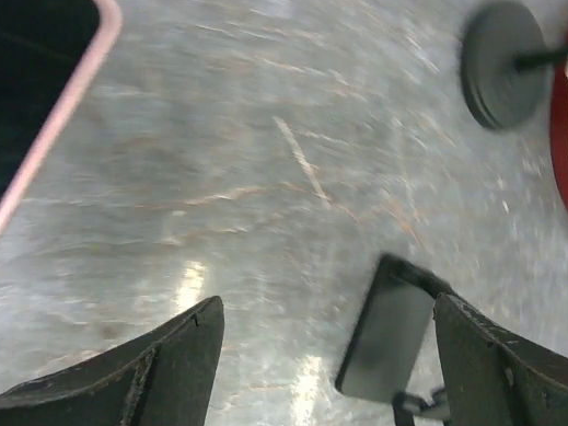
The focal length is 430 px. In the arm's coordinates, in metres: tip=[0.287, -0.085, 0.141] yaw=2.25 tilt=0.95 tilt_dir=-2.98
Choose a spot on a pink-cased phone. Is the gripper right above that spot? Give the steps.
Pink-cased phone: pixel (104, 37)
Going straight down, the gripper lands at: (206, 267)
Offset right in the picture ≈ -0.052 m
Offset up in the picture ≈ 0.117 m
Picture right, in the arm's axes = (cos(yaw), sin(yaw)) = (cos(2.25), sin(2.25)) = (-0.628, 0.778)
Picture up, in the arm's axes = (-sin(yaw), cos(yaw)) = (-0.778, -0.628)
Move = offset right × picture right + offset up × picture up = -0.052 × (-0.628, 0.778) + 0.117 × (-0.778, -0.628) = (-0.058, -0.114) m
New position = tip + move = (0.287, -0.085) + (-0.058, -0.114) = (0.229, -0.199) m
Distance to move = √((-0.058)² + (-0.114)²) = 0.128 m
Lined up (within 0.02 m)? 0.128 ≥ 0.02, so no
